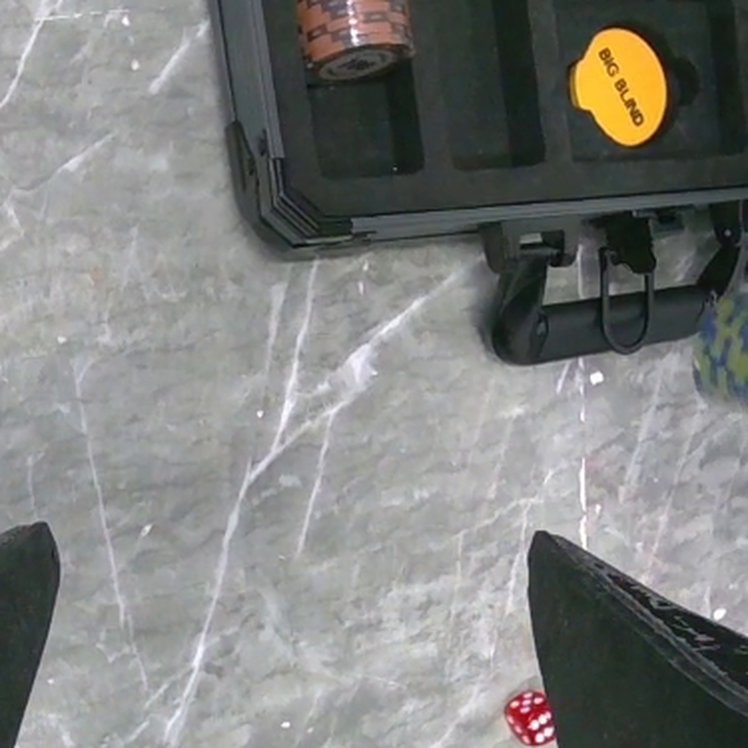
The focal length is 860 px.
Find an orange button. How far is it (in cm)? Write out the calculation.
Pixel: (619, 84)
Opposite edges: (586, 49), (662, 125)
Span in the image = √((662 - 586)² + (125 - 49)²) = 107 px
Physical span ≈ 4.7 cm
Distance = focal length · physical span / span in the image = 860 · 4.7 / 107 = 37.8 cm
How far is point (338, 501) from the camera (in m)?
0.353
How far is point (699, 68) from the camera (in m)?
0.363
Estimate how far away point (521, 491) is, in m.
0.387
